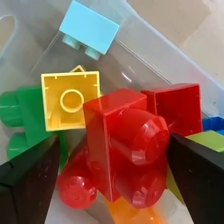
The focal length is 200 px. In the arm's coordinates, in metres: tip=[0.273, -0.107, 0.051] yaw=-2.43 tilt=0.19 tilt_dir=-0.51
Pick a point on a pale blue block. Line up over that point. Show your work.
Pale blue block: pixel (89, 28)
Going straight down, the gripper lands at: (118, 146)
Offset right in the image ≈ -0.018 m
Offset up in the image ≈ 0.065 m
Image right, in the arm's axes = (cos(yaw), sin(yaw)) = (cos(-2.43), sin(-2.43)) = (-0.757, -0.653)
Image up, in the arm's axes = (-sin(yaw), cos(yaw)) = (0.653, -0.757)
Move = offset right × image right + offset up × image up = -0.018 × (-0.757, -0.653) + 0.065 × (0.653, -0.757) = (0.056, -0.037) m
New position = tip + move = (0.273, -0.107) + (0.056, -0.037) = (0.329, -0.144) m
Length of the move = √(0.056² + (-0.037)²) = 0.067 m
Already lined up (within 0.02 m)? 0.067 ≥ 0.02, so no
